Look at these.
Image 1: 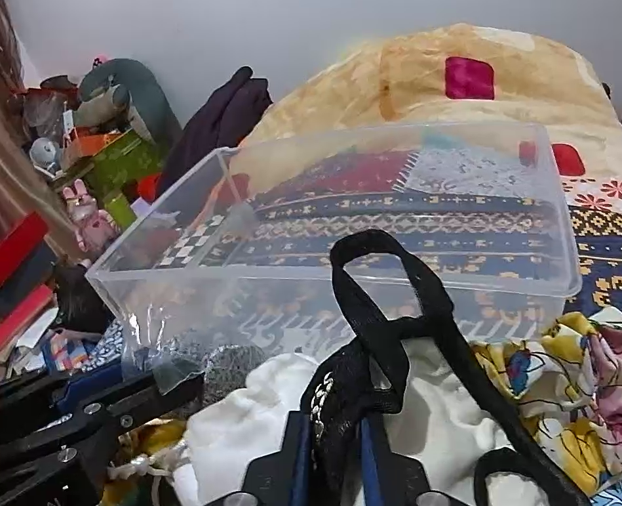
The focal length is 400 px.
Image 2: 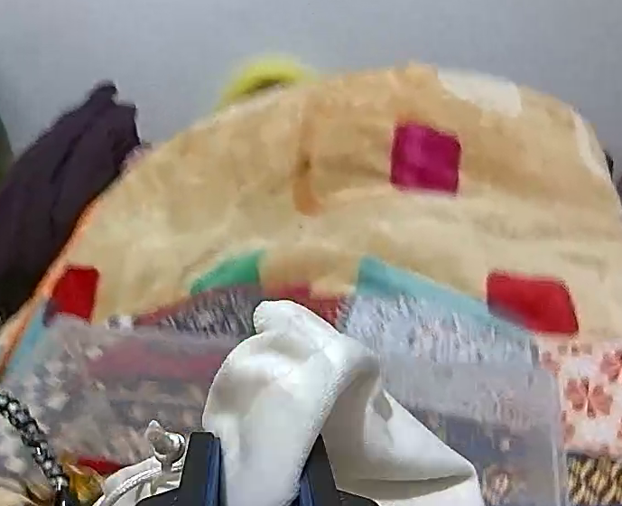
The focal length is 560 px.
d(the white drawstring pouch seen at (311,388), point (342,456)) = 2.3 cm
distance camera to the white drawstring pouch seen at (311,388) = 11.1 cm
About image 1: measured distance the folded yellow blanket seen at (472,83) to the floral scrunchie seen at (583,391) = 62.5 cm
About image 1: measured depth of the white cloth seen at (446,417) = 12.0 cm
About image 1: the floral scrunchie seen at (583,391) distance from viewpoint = 11.4 cm
